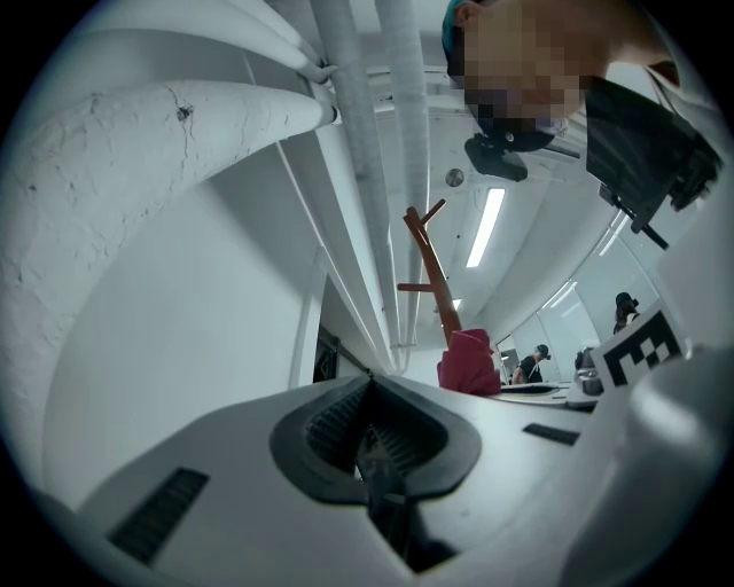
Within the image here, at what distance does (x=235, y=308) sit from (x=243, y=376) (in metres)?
0.156

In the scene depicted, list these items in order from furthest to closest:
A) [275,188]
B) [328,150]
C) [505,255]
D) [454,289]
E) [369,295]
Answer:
[454,289], [505,255], [369,295], [328,150], [275,188]

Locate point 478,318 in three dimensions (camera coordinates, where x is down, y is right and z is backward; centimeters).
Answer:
(71.1, 328.2, -459.0)

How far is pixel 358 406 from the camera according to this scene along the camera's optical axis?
9.4 centimetres

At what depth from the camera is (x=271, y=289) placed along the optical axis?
0.467m

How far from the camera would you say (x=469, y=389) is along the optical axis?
14.6 cm

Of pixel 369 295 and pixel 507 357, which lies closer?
pixel 369 295

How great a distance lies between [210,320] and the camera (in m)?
0.272

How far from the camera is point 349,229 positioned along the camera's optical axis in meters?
0.894

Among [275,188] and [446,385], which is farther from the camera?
[275,188]

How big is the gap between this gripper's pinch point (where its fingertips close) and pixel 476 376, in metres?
0.117

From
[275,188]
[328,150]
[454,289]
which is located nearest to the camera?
[275,188]

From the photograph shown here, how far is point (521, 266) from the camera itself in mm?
2677

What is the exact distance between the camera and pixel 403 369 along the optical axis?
411.4cm

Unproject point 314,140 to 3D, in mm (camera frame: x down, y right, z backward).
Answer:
(-590, -202, -519)

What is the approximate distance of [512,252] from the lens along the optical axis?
2609 millimetres

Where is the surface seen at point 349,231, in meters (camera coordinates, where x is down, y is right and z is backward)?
(-0.340, -0.099, -0.895)

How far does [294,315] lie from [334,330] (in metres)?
0.909

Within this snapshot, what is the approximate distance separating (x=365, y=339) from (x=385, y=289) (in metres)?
0.653

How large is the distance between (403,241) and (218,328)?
2377mm

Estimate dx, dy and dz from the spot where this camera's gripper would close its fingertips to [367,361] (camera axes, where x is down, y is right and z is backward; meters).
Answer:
(0.994, -0.011, -2.465)

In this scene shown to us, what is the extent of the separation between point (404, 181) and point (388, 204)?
127 mm

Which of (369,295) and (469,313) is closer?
(369,295)

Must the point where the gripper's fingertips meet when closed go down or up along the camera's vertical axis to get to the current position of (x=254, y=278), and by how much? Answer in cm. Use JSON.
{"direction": "up", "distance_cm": 9.6}

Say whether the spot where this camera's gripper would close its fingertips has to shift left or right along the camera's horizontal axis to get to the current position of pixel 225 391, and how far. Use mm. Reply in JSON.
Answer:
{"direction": "left", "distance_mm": 298}

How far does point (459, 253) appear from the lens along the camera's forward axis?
104.59 inches

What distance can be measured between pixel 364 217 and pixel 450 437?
830 millimetres
